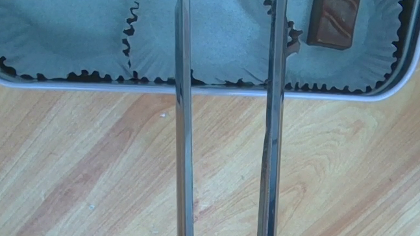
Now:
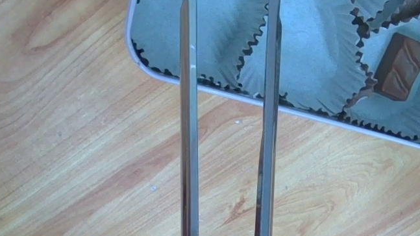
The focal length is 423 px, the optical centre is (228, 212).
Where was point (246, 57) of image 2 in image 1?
[129, 38]
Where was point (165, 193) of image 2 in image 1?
[106, 210]
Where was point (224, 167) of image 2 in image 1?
[164, 169]
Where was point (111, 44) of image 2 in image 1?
out of view
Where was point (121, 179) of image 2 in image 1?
[54, 204]
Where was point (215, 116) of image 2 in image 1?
[135, 114]
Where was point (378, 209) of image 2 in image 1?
[361, 181]
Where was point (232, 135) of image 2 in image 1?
[162, 131]
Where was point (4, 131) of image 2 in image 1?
out of view
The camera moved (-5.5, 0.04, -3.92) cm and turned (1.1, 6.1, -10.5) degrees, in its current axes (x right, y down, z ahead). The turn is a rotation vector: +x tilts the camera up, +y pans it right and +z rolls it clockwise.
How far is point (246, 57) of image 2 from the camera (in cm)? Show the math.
In image 1: (129, 38)
Lens distortion: small
With the camera's turn undone = (129, 38) rotated by (-1.1, -6.1, 10.5) degrees = (115, 23)
Shift in x = 115 − 246 = -131 px
Pixels from centre = 115 − 228 = -113 px
Depth = (focal length × move right − pixels from centre × move ahead) ÷ shift = (423 × (-5.5) − (-113) × (-3.92)) ÷ (-131) = (-2326.5 − 442.96) ÷ (-131) = -2769.46 ÷ (-131) = 21.1 cm
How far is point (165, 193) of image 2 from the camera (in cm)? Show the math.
In image 1: (106, 210)
Lens distortion: small
With the camera's turn undone = (106, 210) rotated by (-1.1, -6.1, 10.5) degrees = (58, 191)
Shift in x = 58 − 165 = -107 px
Pixels from centre = 58 − 228 = -170 px
Depth = (focal length × move right − pixels from centre × move ahead) ÷ shift = (423 × (-5.5) − (-170) × (-3.92)) ÷ (-107) = (-2326.5 − 666.4) ÷ (-107) = -2992.9 ÷ (-107) = 28.0 cm
